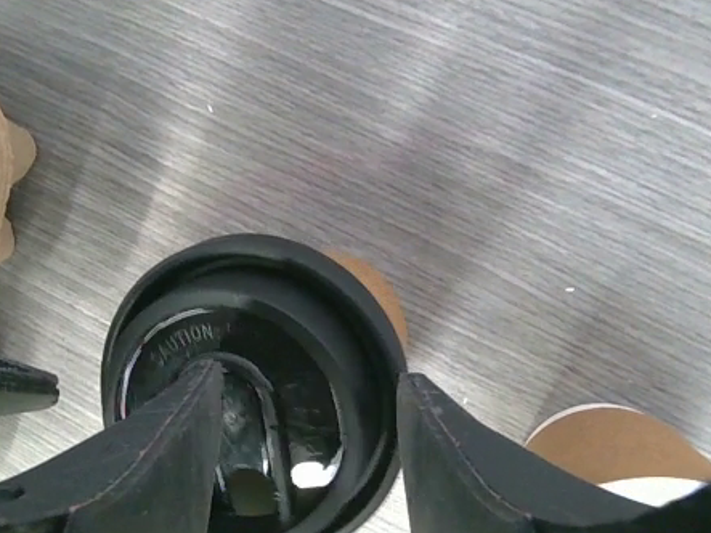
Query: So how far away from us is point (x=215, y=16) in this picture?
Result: approx. 24.6 centimeters
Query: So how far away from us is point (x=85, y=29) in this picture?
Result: approx. 25.8 centimeters
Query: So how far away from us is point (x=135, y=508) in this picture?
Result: approx. 7.7 centimeters
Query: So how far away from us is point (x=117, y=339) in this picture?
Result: approx. 15.8 centimeters
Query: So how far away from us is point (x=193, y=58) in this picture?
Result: approx. 25.0 centimeters
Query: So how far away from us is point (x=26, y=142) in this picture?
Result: approx. 26.2 centimeters
